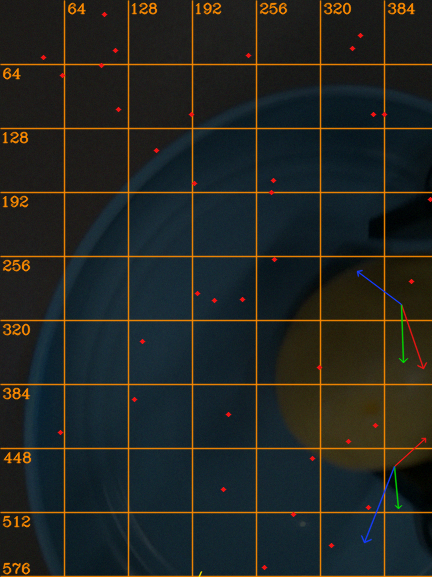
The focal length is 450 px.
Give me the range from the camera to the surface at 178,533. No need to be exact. 133 mm.
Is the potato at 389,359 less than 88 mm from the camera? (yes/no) No.
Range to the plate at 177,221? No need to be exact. 130 mm.
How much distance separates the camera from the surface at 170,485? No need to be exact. 134 mm.
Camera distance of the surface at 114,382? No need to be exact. 127 mm.
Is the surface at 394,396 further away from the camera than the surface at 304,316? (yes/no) No.
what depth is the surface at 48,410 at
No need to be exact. 115 mm.
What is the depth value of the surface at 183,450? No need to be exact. 135 mm.
